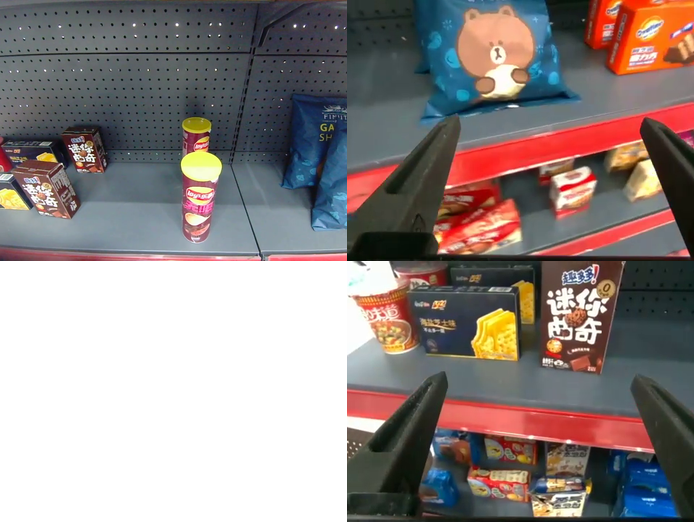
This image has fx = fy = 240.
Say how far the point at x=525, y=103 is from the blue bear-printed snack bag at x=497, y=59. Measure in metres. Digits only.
0.079
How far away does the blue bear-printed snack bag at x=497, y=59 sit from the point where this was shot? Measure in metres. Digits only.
0.266
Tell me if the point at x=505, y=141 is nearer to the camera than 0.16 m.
no
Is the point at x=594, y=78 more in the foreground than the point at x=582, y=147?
no
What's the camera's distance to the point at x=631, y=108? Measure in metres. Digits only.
0.316
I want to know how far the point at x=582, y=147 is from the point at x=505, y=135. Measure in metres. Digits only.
0.106
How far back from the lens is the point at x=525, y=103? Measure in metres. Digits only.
0.324
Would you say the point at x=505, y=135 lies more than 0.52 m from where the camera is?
no
